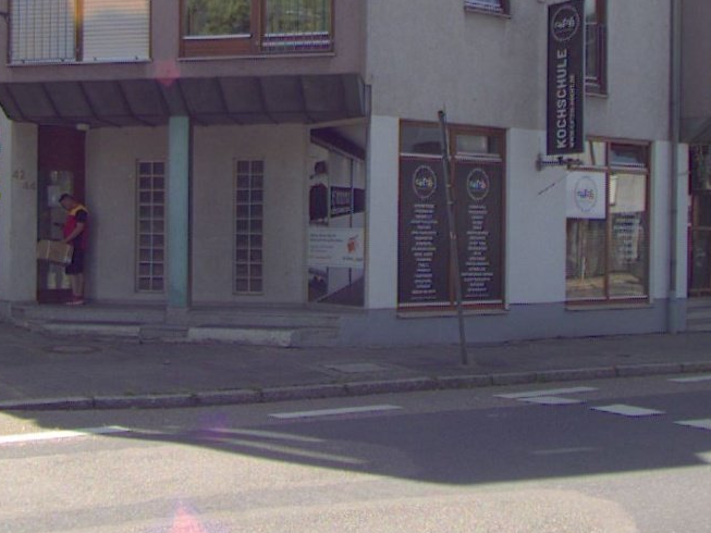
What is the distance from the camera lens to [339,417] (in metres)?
8.94

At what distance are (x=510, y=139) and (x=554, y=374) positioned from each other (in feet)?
15.8

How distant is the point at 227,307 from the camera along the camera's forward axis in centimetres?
1451

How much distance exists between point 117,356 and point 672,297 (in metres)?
10.9

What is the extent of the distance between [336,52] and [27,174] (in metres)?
5.03

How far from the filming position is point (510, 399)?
10405mm

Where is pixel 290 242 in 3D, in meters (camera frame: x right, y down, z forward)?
(-0.99, -0.34, 15.71)

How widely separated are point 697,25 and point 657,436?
38.9ft

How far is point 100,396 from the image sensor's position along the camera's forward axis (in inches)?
386

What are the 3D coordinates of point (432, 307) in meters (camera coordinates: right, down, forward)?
(1.05, 0.55, 15.65)

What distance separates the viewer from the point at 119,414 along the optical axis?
8903 mm

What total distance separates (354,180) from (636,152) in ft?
20.4

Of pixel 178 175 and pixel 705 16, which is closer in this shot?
pixel 178 175

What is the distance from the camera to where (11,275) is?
15143 millimetres

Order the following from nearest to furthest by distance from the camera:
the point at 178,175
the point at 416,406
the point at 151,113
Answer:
the point at 416,406 < the point at 178,175 < the point at 151,113

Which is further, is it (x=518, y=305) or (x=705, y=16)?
(x=705, y=16)

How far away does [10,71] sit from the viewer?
13773 millimetres

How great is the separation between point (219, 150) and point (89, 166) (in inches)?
80.3

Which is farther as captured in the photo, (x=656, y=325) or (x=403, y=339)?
(x=656, y=325)

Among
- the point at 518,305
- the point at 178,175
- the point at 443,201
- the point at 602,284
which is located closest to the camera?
the point at 443,201

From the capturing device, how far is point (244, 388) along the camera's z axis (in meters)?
10.7

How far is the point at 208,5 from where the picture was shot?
15619mm

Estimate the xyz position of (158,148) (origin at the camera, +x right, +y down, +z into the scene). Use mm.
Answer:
(-2966, -1696, 15801)
